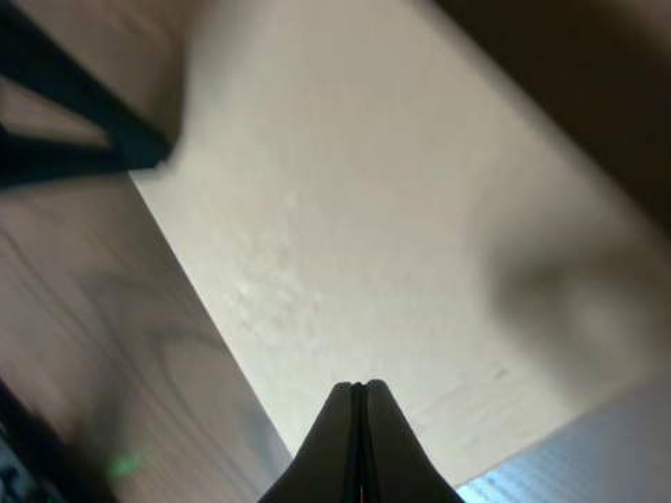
Operator: Tell me the distance between the point at 425,432 and the point at 332,280. I need it in cm. Roughly is fine.
Robot: 5 cm
Operator: Let me know whether the point at 408,341 is farther from the camera than 25 cm. Write 1 for yes and 0 for no.
Robot: 0
Operator: depth of the point at 250,94
I need it in cm. Roughly is fine.
Robot: 16 cm
Operator: Depth-wise, the point at 425,432 or the point at 417,457: which comes first?
Robot: the point at 417,457
Operator: Distance between the point at 417,457 and the point at 376,150 please
I need it in cm. Roughly is fine.
Robot: 9 cm
